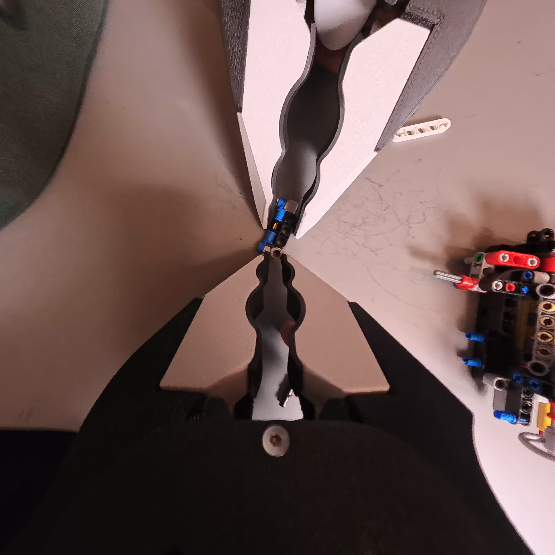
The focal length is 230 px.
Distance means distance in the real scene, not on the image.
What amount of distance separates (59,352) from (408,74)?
24.0 cm

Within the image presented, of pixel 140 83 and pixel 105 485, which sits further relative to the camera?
pixel 140 83

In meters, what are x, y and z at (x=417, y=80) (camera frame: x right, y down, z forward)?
(0.056, -0.078, 0.092)

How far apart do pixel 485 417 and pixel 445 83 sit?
8.97 inches

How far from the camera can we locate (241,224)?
15.8cm

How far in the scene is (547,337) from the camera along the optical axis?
0.122 m

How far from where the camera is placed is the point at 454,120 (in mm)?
162

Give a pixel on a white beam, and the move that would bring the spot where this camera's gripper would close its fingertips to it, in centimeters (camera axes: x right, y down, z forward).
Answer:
(422,129), offset (10.0, -8.7, 0.8)

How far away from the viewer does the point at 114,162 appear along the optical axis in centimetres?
15.9

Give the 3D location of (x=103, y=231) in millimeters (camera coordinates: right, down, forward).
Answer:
(-117, -31, 156)

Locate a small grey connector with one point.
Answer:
(276,253)

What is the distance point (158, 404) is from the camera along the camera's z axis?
0.060 m

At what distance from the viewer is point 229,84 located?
162 millimetres

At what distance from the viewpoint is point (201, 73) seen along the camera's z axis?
16.2 cm

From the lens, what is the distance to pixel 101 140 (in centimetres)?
16.0

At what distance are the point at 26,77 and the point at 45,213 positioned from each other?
2.94 inches

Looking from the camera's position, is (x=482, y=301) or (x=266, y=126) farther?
(x=482, y=301)

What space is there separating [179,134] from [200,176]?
0.033 meters

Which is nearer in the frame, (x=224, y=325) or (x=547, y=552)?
(x=224, y=325)
